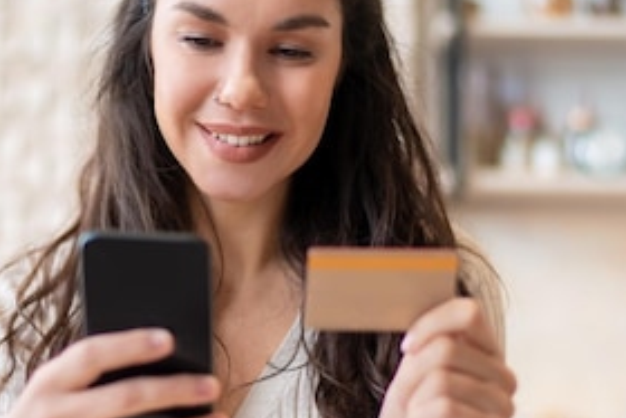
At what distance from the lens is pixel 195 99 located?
5.10 feet

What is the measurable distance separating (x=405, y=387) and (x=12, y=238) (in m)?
2.37

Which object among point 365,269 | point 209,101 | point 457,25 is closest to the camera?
point 365,269

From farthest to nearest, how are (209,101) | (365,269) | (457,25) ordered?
(457,25) → (209,101) → (365,269)

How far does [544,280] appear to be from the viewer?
3682mm

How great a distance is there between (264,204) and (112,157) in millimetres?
168

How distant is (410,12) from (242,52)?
2163mm

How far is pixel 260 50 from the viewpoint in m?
1.55

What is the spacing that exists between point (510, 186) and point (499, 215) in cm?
23

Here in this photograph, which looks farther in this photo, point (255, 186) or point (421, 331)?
point (255, 186)

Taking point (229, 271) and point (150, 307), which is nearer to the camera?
point (150, 307)

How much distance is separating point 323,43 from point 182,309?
1.28ft

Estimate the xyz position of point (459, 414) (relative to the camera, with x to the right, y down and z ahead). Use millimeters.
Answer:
(116, 164, 1331)

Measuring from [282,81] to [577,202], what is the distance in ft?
7.28

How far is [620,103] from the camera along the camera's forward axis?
3.70 meters

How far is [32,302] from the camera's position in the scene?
1653 mm

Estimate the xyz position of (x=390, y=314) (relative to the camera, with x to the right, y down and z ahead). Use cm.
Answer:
(6, 8, 132)

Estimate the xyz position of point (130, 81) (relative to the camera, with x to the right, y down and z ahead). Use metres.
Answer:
(-0.19, -0.14, 1.77)

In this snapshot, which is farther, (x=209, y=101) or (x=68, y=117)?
(x=68, y=117)

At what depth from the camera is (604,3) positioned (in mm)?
3600

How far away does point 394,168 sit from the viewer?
1.75 m

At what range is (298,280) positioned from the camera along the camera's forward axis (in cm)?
175

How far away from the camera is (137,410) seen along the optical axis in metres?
1.25
